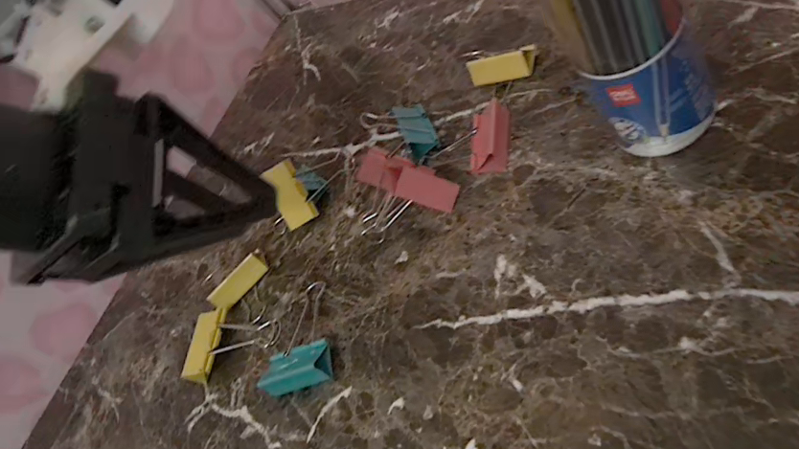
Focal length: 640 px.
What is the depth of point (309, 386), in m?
0.44
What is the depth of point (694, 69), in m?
0.35
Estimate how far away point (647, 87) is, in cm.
34.7
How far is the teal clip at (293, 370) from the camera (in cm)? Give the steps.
Physical size ≈ 5.2 cm
Edges: (258, 382), (330, 358)
Size in pixels = √((330 − 258)² + (382 − 358)²) = 76 px
Depth = focal length × physical size / size in pixels = 640 × 5.2 / 76 = 43.8 cm
